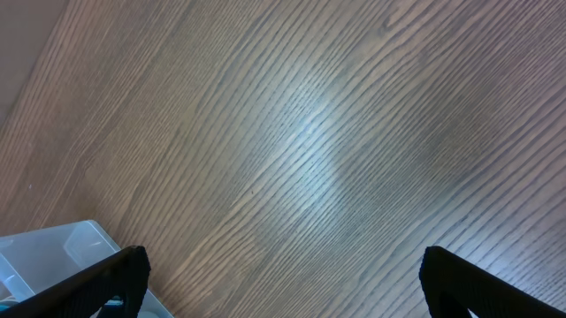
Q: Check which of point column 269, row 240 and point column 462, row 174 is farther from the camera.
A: point column 269, row 240
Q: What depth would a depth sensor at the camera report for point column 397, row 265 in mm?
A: 312 millimetres
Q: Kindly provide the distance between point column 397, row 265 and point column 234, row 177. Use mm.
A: 214 millimetres
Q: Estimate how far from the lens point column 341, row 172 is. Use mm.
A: 322 millimetres
